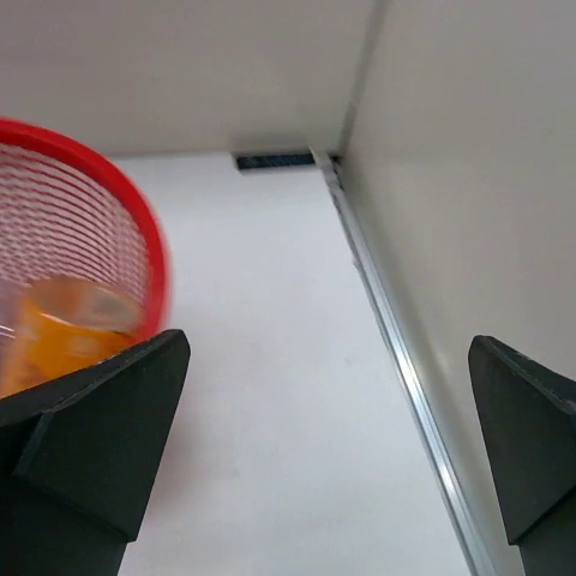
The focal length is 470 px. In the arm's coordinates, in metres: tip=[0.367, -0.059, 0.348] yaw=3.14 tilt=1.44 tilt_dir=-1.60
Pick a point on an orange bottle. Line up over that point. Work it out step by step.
Orange bottle: at (65, 330)
Going straight down, the gripper lands at: (265, 498)
Offset right in the picture: about -0.133 m
Offset up in the picture: about 0.058 m
Picture right, in the arm's axes = (cos(yaw), sin(yaw)) = (cos(3.14), sin(3.14)) = (-1.000, 0.002)
Picture up, in the arm's axes = (-sin(yaw), cos(yaw)) = (-0.002, -1.000)
Move = offset right * picture right + offset up * picture up = -0.133 * (-1.000, 0.002) + 0.058 * (-0.002, -1.000) = (0.133, -0.058) m
Goal = tip + move = (0.367, -0.059) + (0.133, -0.058) = (0.500, -0.117) m
Distance to move = sqrt(0.133^2 + (-0.058)^2) = 0.145 m
Lined up before the move (within 0.02 m)? 0.145 >= 0.02, so no
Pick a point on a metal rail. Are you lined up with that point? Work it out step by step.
Metal rail: at (407, 373)
Going straight down, the gripper lands at: (265, 498)
Offset right in the picture: about 0.146 m
Offset up in the picture: about 0.137 m
Picture right, in the arm's axes = (cos(yaw), sin(yaw)) = (cos(3.14), sin(3.14)) = (-1.000, 0.002)
Picture up, in the arm's axes = (-sin(yaw), cos(yaw)) = (-0.002, -1.000)
Move = offset right * picture right + offset up * picture up = 0.146 * (-1.000, 0.002) + 0.137 * (-0.002, -1.000) = (-0.146, -0.137) m
Goal = tip + move = (0.367, -0.059) + (-0.146, -0.137) = (0.221, -0.196) m
Distance to move = sqrt((-0.146)^2 + (-0.137)^2) = 0.200 m
Lined up (within 0.02 m)? 0.200 >= 0.02, so no
